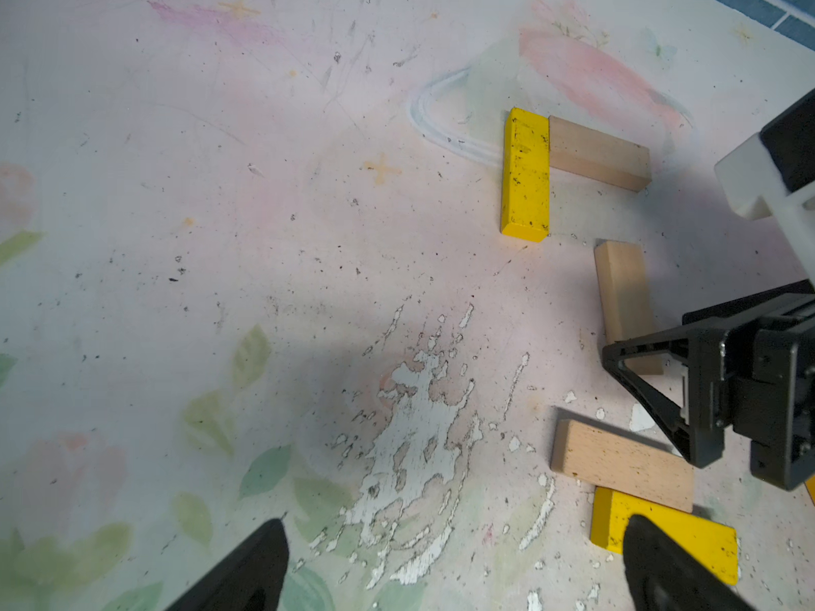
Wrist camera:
how much the gripper must go left-right, up-down and front-back for touching the yellow plank at (524,175)? No need to be exact. -> To get to the yellow plank at (524,175): 48 mm right, 69 mm up and 191 mm forward.
how much the gripper must go left-right, up-down and front-back for touching the tan plank at (600,154)? No need to be exact. -> To get to the tan plank at (600,154): 110 mm right, 80 mm up and 224 mm forward.
